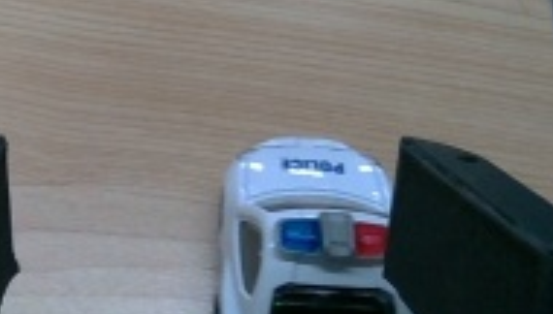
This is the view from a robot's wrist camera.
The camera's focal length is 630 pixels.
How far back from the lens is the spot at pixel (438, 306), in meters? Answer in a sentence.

From the lens, the spot at pixel (438, 306) is about 0.092 meters away.

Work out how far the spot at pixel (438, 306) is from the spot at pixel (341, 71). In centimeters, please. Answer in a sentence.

Going straight from the spot at pixel (438, 306) to the spot at pixel (341, 71) covers 10.9 centimeters.

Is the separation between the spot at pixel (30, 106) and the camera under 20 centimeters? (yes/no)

Yes.

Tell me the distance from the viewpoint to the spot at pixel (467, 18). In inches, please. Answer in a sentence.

Seen from the camera, the spot at pixel (467, 18) lies at a depth of 8.2 inches.

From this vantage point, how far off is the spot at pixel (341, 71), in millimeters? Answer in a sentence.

The spot at pixel (341, 71) appears at a camera distance of 191 millimeters.

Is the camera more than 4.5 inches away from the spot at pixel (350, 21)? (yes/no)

Yes.

